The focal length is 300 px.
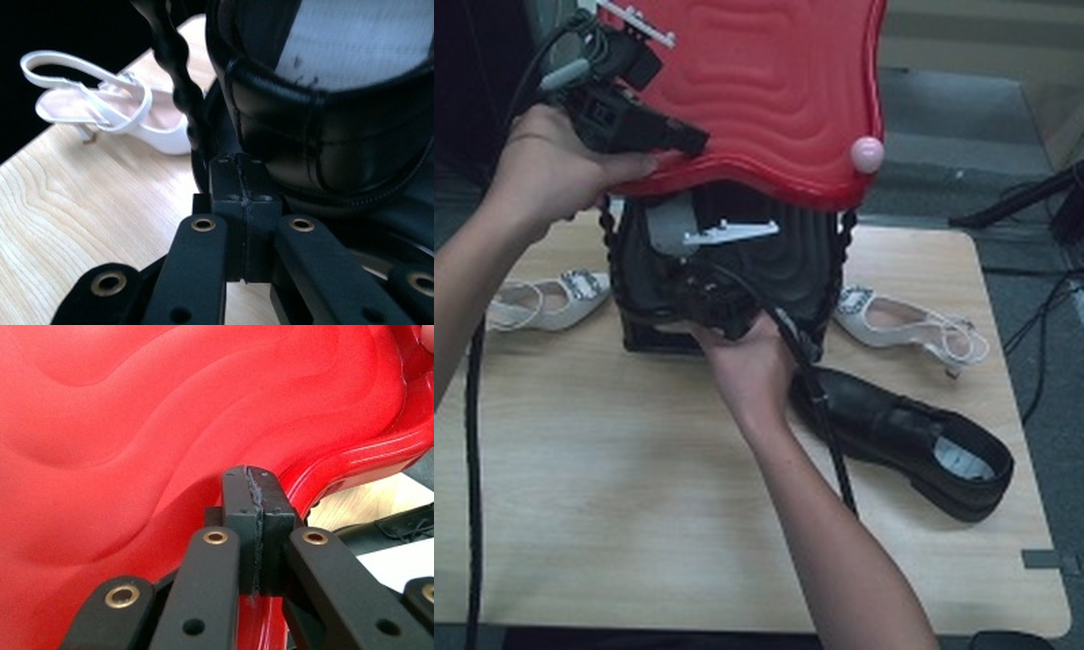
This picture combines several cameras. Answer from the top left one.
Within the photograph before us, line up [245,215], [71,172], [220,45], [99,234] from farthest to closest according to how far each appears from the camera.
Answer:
[71,172]
[99,234]
[220,45]
[245,215]

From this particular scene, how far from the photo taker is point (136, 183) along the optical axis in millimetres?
315

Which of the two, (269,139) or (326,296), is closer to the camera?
(326,296)

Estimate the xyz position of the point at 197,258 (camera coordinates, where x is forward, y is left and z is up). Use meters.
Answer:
(0.061, 0.004, -0.020)

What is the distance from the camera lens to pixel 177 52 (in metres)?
0.129

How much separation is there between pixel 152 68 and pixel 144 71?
13 mm

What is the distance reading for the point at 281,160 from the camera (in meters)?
0.107

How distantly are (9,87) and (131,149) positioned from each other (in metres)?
0.487

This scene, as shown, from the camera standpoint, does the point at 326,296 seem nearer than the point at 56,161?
Yes

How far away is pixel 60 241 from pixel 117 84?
0.174m

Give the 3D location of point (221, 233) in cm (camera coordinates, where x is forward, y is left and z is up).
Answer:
(7.0, -0.1, -1.7)

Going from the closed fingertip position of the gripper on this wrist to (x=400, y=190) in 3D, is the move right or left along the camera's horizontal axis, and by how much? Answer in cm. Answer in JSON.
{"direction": "right", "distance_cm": 7.7}

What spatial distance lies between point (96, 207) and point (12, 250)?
0.308ft

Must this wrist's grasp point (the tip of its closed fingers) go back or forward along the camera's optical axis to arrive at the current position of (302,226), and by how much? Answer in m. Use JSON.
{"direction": "back", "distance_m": 0.037}

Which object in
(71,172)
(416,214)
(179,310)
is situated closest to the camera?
(179,310)

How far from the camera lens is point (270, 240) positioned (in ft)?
0.270

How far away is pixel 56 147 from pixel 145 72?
0.161 meters

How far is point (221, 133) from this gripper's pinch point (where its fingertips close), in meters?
0.077

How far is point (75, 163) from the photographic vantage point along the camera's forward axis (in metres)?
0.350

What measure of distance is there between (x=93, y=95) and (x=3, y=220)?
175 mm

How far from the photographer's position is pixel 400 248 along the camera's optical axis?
0.108 metres

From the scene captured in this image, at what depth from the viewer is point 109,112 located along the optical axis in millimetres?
293

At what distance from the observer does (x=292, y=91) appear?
91 millimetres

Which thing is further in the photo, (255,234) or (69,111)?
(69,111)

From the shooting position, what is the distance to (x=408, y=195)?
137mm

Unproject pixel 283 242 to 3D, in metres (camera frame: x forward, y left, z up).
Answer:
(0.069, -0.016, -0.019)

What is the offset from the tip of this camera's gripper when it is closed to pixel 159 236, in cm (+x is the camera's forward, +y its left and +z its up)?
(16.2, 6.0, -6.3)
